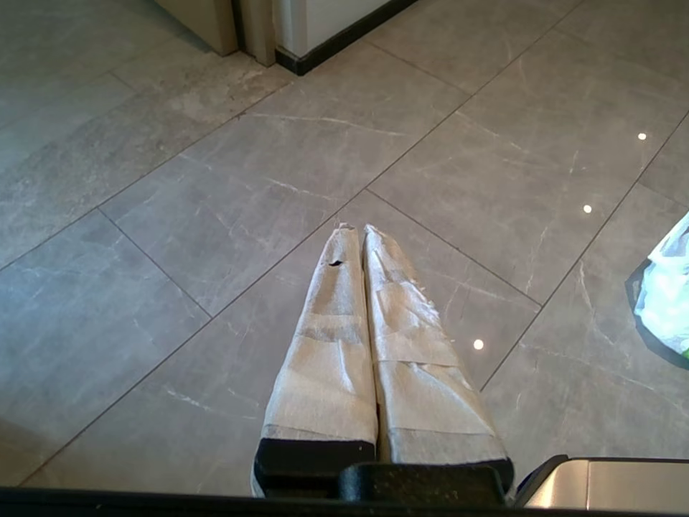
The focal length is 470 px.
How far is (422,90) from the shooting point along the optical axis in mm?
1184

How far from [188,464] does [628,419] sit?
675 mm

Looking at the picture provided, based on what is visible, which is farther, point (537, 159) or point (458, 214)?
point (537, 159)

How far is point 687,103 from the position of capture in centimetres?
119.1

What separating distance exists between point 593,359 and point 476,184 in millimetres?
412

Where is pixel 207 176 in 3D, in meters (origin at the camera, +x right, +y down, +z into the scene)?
(-0.298, -0.178, 0.992)

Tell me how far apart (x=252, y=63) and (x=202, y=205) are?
0.50 meters

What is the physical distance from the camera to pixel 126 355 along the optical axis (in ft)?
2.47

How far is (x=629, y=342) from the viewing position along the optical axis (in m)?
0.82

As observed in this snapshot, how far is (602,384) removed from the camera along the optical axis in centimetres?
77.0

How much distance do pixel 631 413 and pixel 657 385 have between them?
0.08 meters

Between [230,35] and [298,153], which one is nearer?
[298,153]

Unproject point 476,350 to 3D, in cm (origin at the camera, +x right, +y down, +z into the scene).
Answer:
(22.0, 15.5, 79.4)

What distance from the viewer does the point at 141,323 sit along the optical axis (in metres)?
0.79

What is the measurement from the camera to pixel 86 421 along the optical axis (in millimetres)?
689

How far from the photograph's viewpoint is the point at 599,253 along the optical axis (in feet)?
3.02

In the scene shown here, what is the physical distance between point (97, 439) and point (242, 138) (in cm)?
68.5

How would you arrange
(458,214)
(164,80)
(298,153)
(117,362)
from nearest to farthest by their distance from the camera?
(117,362), (458,214), (298,153), (164,80)

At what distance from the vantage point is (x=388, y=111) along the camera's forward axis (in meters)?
1.13

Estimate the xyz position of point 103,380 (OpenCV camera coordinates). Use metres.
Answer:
(-0.392, 0.199, 0.726)

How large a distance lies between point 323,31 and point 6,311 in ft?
3.10

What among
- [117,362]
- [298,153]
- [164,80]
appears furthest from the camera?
[164,80]

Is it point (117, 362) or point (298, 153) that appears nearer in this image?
point (117, 362)
